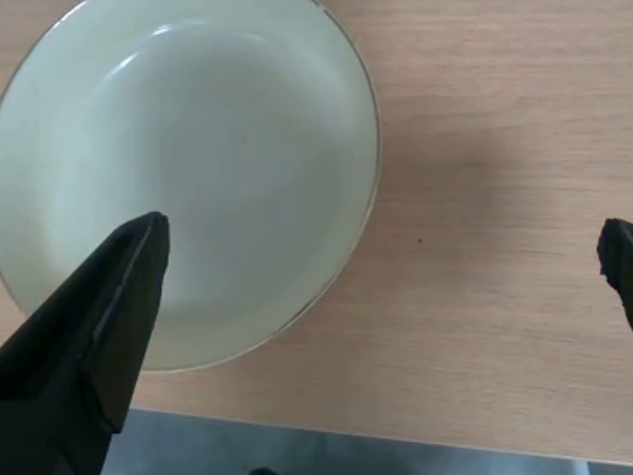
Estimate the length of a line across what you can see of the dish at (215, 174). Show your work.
Actual size ≈ 14.0 cm
Endpoints: (12, 79), (357, 241)
Size in the image = sqrt((357 - 12)^2 + (241 - 79)^2) = 381 px
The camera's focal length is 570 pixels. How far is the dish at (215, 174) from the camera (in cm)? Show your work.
Depth = focal length * actual size / size in the image = 570 * 14.0 / 381 = 20.9 cm
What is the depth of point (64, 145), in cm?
21.4
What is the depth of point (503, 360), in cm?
18.7
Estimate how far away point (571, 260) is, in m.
0.192
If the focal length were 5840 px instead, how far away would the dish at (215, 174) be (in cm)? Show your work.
Depth = focal length * actual size / size in the image = 5840 * 14.0 / 381 = 214.6 cm
